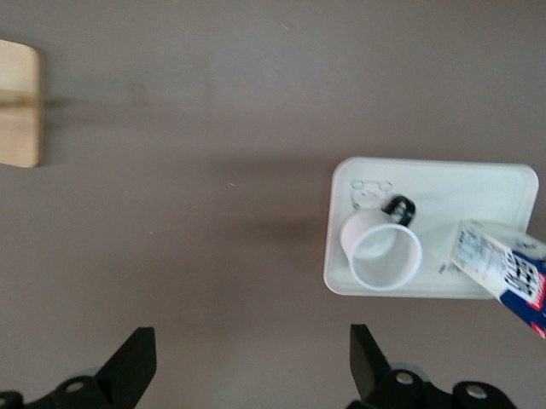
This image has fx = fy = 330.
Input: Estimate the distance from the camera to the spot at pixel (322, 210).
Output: Approx. 49.9 cm.
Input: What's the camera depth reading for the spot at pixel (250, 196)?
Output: Approx. 48.9 cm.
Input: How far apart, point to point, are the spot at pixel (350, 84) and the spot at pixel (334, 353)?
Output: Approx. 44.0 cm.
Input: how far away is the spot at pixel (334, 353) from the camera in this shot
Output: Approx. 57.4 cm.
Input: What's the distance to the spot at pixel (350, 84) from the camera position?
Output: Approx. 44.7 cm.
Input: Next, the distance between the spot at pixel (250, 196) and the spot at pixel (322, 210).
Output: Approx. 11.1 cm.
